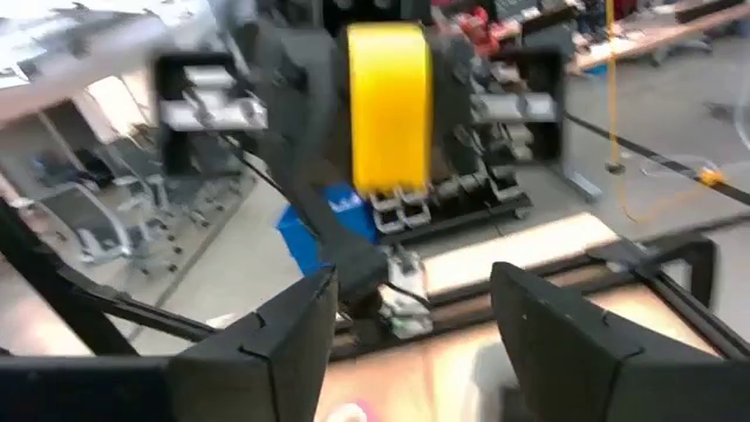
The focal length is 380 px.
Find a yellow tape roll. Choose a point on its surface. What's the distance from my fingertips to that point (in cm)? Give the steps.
Where the fingertips would meet: pixel (413, 277), depth ≈ 10.9 cm
Yellow tape roll: pixel (389, 48), depth ≈ 9.4 cm
Ahead = object depth − fingertip depth = 9.4 − 10.9 = -1.5 cm
Right of the fingertips ≈ -0.7 cm
Down from the fingertips ≈ -5.9 cm
Total distance = √(ahead² + right² + down²) = √((-1.5)² + (-0.7)² + (-5.9)²) = 6.1 cm
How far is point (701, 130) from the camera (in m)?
2.43
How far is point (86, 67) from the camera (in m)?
4.23
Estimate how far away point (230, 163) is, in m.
0.18
